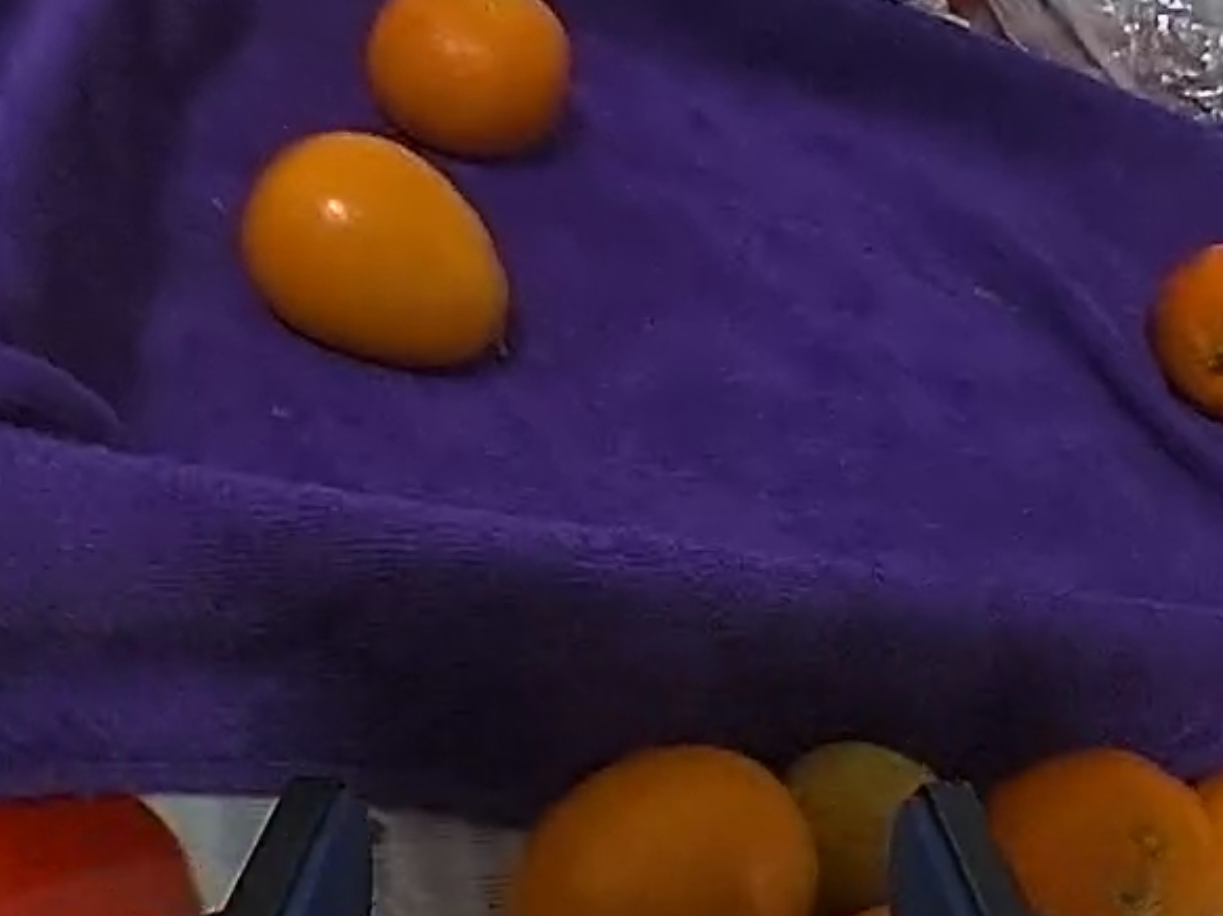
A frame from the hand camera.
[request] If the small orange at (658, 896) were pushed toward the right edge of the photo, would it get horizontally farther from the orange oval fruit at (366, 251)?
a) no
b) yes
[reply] b)
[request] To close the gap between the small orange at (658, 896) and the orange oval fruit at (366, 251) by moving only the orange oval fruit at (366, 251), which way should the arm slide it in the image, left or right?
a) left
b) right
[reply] b)
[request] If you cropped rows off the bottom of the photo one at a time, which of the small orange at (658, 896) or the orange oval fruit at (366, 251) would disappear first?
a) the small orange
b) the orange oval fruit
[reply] a)
